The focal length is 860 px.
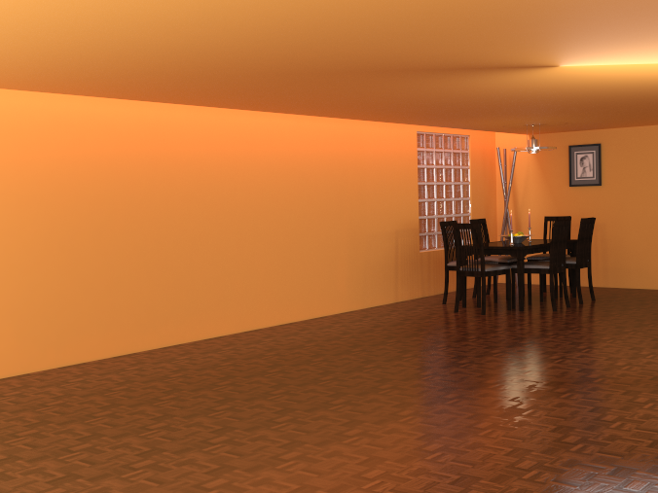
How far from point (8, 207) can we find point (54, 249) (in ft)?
1.36

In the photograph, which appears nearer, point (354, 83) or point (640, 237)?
point (354, 83)

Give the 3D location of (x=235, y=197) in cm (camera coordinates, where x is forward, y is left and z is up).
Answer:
(683, 74, 39)

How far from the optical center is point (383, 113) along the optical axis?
6854 millimetres

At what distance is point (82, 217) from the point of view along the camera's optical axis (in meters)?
5.73

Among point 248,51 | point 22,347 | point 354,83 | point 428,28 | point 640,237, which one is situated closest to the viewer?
point 428,28

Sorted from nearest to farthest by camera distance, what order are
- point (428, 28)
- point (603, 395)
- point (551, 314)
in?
point (428, 28), point (603, 395), point (551, 314)

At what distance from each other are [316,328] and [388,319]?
28.6 inches

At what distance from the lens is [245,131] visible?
22.7 feet

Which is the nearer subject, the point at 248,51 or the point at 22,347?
the point at 248,51

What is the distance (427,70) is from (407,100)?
140 centimetres

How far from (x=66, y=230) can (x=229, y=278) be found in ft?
5.00

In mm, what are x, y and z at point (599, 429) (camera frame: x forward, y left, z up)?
(3791, -1182, -801)

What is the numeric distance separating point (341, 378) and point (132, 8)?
271cm

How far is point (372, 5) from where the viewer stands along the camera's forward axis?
302 cm

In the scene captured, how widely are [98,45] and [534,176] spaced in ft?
23.2

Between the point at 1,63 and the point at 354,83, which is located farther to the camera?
the point at 354,83

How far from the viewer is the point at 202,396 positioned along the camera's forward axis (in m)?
4.65

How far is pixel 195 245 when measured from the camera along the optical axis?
21.4ft

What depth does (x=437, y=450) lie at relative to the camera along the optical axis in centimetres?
354

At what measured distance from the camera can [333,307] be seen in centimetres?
782

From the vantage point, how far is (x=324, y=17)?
3.18 meters

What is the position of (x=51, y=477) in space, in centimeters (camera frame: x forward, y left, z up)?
(332, 107, -89)
